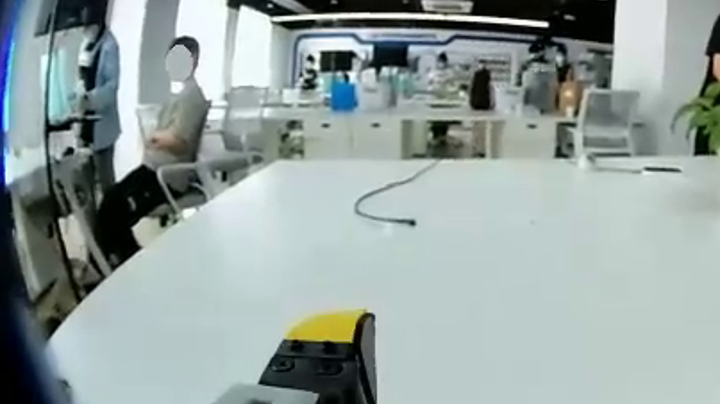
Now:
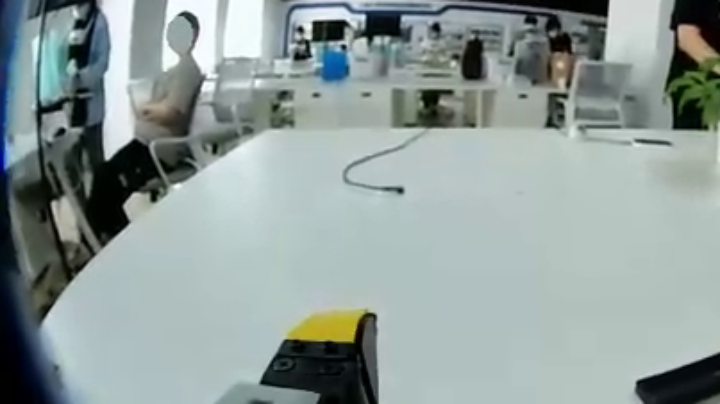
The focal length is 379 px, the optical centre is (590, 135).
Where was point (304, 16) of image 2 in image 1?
[312, 46]
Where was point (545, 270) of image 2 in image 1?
[558, 300]
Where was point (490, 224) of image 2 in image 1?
[502, 255]
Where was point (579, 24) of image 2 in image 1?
[585, 52]
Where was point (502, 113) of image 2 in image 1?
[512, 143]
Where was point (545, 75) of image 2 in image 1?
[553, 105]
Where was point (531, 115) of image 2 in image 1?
[541, 145]
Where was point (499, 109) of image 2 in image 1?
[508, 140]
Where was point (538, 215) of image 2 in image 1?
[550, 245]
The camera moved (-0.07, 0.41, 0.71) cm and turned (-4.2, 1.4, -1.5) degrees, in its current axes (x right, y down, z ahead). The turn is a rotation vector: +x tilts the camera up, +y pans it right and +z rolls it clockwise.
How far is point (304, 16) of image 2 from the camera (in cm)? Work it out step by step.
Match in image 1: (312, 46)
Lens distortion: too large to triangulate
Depth ≈ 426.9 cm
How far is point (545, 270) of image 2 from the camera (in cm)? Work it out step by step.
Match in image 1: (558, 300)
Lens distortion: too large to triangulate
Depth ≈ 40.0 cm
